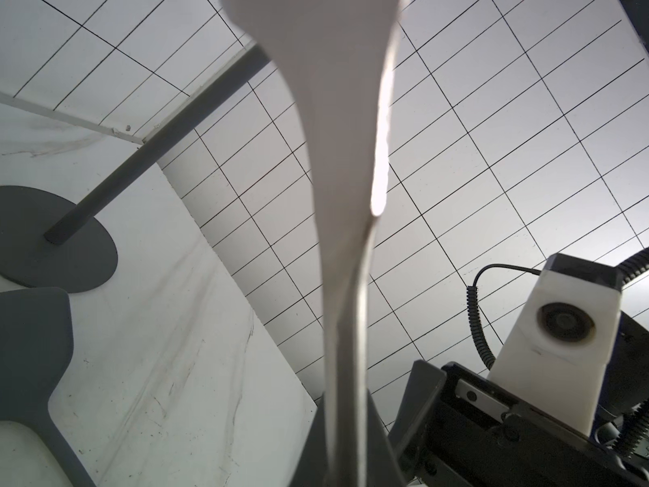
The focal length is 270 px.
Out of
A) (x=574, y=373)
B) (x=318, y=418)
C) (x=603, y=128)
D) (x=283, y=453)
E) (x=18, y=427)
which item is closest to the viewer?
(x=318, y=418)

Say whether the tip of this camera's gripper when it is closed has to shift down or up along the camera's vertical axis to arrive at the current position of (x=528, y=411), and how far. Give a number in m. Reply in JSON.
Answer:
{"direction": "down", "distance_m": 0.032}

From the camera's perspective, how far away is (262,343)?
59.1cm

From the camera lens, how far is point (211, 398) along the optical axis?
0.41 m

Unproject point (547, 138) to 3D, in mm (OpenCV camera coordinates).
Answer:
(466, -204, 550)

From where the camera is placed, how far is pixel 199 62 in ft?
1.91

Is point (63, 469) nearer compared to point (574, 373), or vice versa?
point (574, 373)

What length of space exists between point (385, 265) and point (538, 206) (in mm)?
344

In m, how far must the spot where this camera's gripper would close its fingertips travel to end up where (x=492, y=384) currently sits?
0.12

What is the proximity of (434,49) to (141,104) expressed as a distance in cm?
61.8

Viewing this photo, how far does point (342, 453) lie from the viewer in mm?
64

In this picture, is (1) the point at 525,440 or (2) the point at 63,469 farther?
(2) the point at 63,469

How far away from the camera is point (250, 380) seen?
0.49 meters

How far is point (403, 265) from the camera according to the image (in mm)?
623

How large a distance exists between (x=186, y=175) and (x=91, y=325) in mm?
443

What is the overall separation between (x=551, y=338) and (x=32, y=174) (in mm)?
557

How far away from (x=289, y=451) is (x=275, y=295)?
1.010ft

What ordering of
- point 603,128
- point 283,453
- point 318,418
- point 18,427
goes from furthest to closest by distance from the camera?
1. point 603,128
2. point 283,453
3. point 18,427
4. point 318,418

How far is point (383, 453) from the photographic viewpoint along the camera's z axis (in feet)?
0.21

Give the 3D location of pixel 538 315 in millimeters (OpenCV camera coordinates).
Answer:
(116, 36, 142)

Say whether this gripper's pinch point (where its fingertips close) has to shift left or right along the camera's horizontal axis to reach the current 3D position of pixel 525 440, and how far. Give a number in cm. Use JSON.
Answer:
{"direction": "right", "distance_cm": 9.9}

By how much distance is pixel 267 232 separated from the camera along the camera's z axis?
0.67 meters

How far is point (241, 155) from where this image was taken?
2.171 feet

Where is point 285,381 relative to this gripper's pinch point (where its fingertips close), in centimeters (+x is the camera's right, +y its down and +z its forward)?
(-8.5, 22.6, 49.1)

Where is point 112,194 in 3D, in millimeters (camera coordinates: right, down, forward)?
(-243, -53, 325)

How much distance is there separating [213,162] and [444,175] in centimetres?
54.0

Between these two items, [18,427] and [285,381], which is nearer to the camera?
[18,427]
